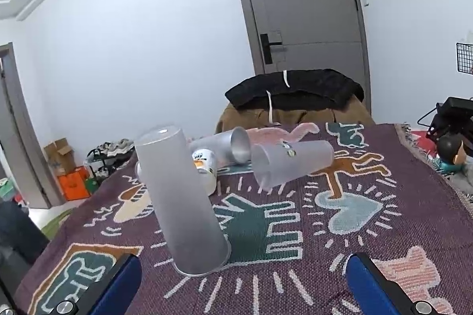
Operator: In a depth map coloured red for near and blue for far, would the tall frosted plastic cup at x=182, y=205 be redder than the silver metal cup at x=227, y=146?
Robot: yes
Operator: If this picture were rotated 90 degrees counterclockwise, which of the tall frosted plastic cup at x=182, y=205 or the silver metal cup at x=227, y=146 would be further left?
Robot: the silver metal cup
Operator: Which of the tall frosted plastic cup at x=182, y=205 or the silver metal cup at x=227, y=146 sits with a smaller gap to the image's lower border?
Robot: the tall frosted plastic cup
